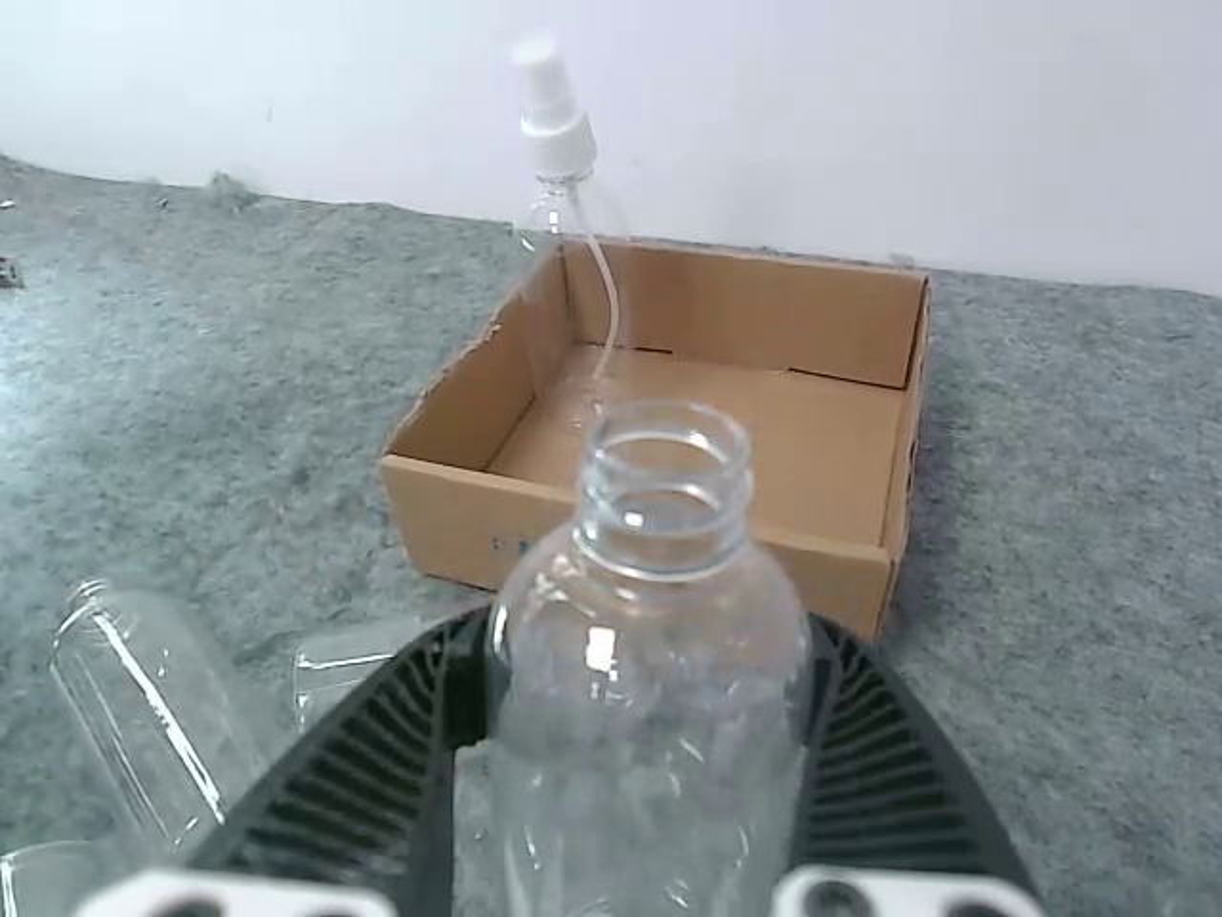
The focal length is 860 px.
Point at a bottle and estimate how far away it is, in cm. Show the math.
Location: (652, 660)
Endpoints: (489, 659), (810, 659)
Span in pixels = 810 − 489 = 321 px
Physical span ≈ 4.3 cm
Depth = focal length × physical span ÷ span in pixels = 860 × 4.3 ÷ 321 = 11.5 cm
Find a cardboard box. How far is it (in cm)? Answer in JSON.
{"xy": [808, 348], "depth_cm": 37.2}
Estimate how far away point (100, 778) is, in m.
0.256
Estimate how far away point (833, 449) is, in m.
0.346
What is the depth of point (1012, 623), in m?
0.287
